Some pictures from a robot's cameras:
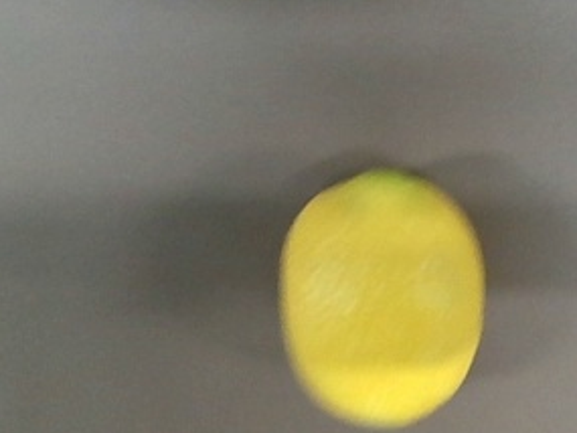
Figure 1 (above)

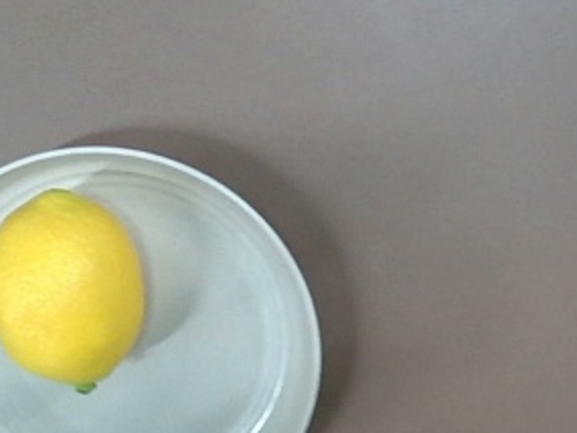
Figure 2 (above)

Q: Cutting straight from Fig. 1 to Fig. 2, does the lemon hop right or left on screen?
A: left
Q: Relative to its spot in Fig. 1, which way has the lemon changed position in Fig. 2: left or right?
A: left
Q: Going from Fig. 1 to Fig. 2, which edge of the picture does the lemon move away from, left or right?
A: right
